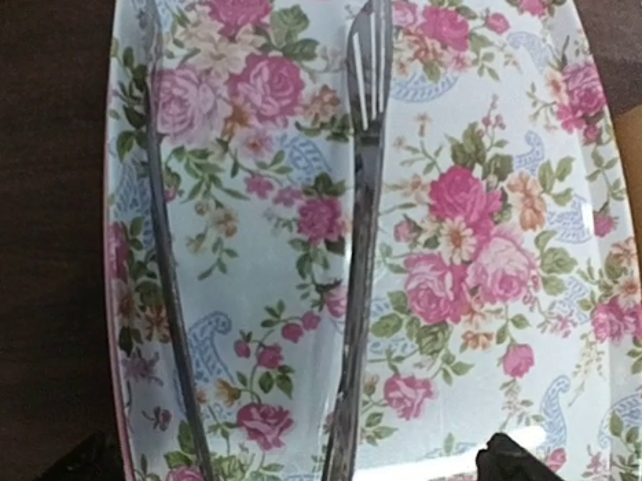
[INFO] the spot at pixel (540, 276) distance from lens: 0.181 meters.
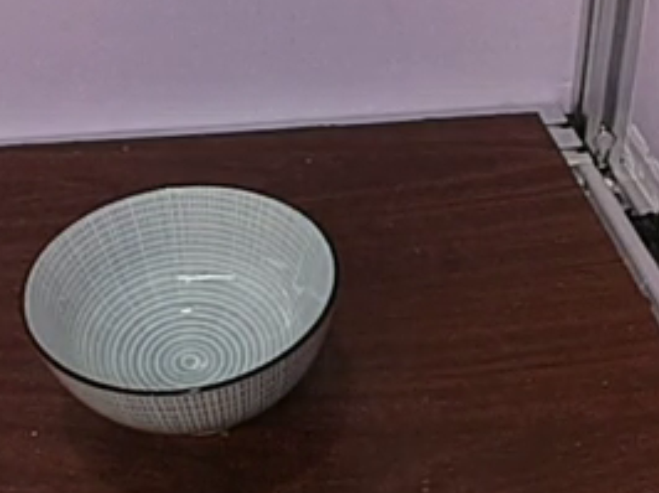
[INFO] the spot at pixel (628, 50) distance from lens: 0.461 meters.
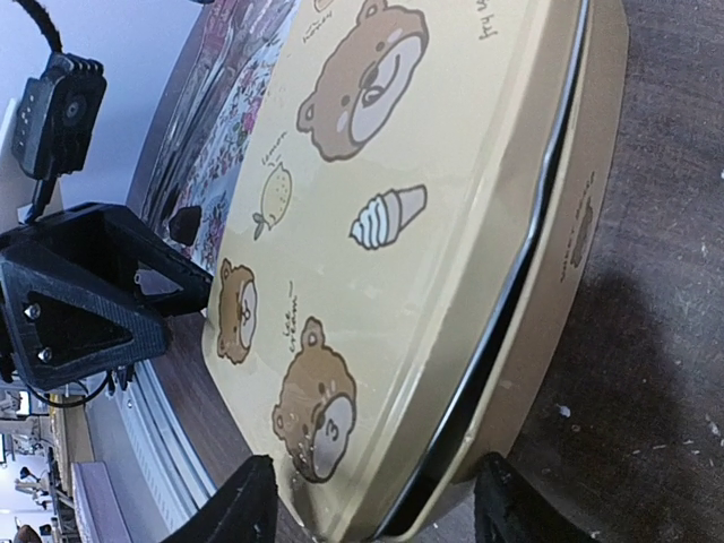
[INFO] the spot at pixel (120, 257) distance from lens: 0.175 meters.
